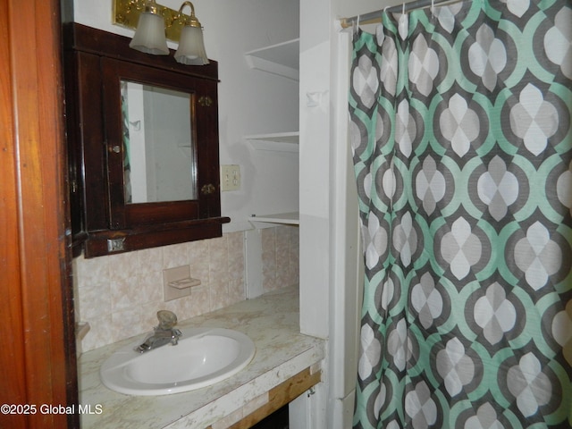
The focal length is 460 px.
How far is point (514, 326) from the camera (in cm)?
127.1
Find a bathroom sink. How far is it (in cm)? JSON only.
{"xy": [178, 364], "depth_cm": 152.3}
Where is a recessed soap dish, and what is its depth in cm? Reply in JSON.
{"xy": [178, 282], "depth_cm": 169.2}
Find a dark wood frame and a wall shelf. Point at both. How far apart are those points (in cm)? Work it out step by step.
Dark wood frame: pixel (104, 134), depth ~ 148.6 cm
Wall shelf: pixel (277, 59), depth ~ 202.1 cm
Gap across the image ~ 69.0 cm
Depth gap = 202.1 - 148.6 = 53.5 cm
Total distance = sqrt(gap across the image**2 + depth gap**2) = sqrt(69.0**2 + 53.5**2) = 87.3 cm
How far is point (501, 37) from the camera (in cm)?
124.9
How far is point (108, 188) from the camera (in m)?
1.502
